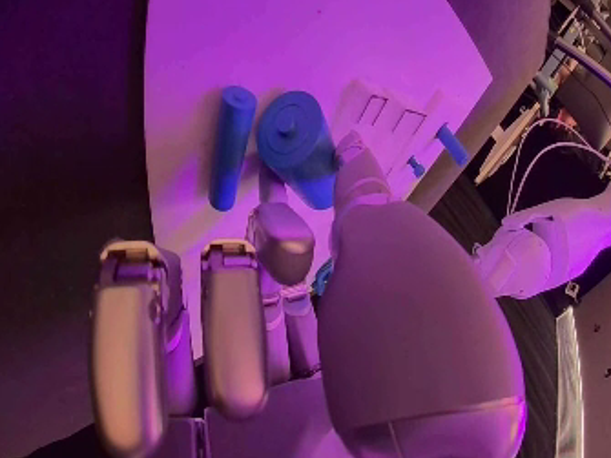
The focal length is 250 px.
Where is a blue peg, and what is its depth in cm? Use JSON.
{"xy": [232, 145], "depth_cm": 9.5}
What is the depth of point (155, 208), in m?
0.105
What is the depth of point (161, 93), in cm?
7.3
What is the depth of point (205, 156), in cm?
10.6
